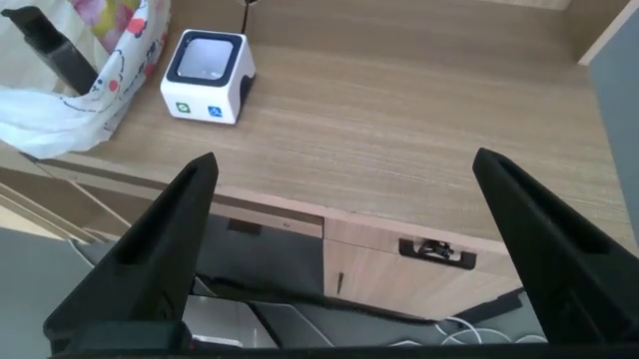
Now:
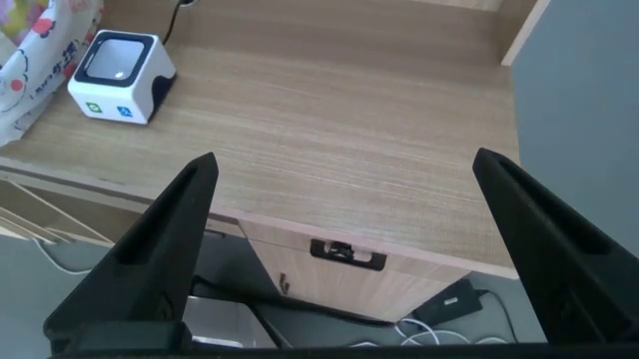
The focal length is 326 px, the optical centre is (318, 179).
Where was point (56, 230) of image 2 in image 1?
[92, 231]
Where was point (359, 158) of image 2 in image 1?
[453, 157]
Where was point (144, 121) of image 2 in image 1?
[232, 121]
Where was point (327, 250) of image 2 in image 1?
[418, 249]
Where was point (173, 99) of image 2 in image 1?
[256, 98]
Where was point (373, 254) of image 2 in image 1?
[463, 253]
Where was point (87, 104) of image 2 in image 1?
[176, 104]
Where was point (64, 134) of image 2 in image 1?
[151, 134]
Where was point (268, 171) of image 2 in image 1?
[364, 170]
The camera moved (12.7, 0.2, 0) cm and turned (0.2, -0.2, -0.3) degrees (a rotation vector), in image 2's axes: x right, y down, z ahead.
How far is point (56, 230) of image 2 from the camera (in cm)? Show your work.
In image 1: (92, 231)
Lens distortion: small
Corrected for the turn = (92, 231) rotated by (-0.2, 0.2, 0.3) degrees = (93, 231)
Parallax in x = 93 - 56 = 37 px
Pixels from centre = 93 - 318 = -225 px
Depth = (focal length · move right - pixels from centre · move ahead) / parallax = (326 · 12.7 - (-225) · 0) / 37 = (4140.2 - 0) / 37 = 4140.2 / 37 = 111.9 cm
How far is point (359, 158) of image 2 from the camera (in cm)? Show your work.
In image 1: (453, 157)
Lens distortion: small
Corrected for the turn = (453, 157) rotated by (-0.2, 0.2, 0.3) degrees = (454, 159)
Parallax in x = 454 - 359 = 95 px
Pixels from centre = 454 - 318 = 136 px
Depth = (focal length · move right - pixels from centre · move ahead) / parallax = (326 · 12.7 - 136 · 0) / 95 = (4140.2 - 0) / 95 = 4140.2 / 95 = 43.6 cm
